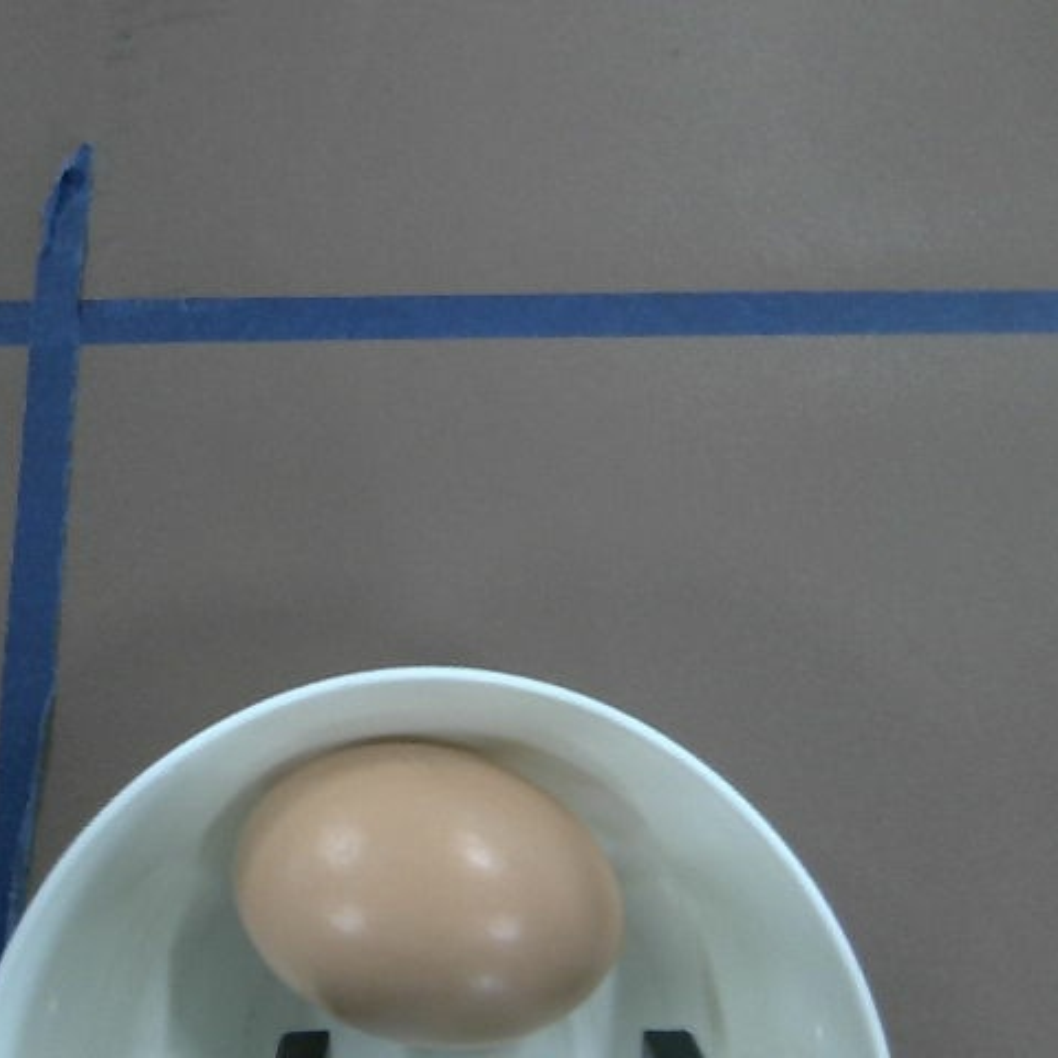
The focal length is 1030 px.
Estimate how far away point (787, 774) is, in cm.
19.2
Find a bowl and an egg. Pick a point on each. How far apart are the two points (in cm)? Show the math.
Bowl: at (133, 959), depth ≈ 16.0 cm
Egg: at (437, 902), depth ≈ 14.3 cm
Gap across the image ≈ 4.9 cm
Depth gap = 16.0 − 14.3 = 1.7 cm
Straight-line distance = √(gap across the image² + depth gap²) = √(4.9² + 1.7²) = 5.2 cm
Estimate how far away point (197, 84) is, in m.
0.228
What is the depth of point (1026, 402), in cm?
21.3
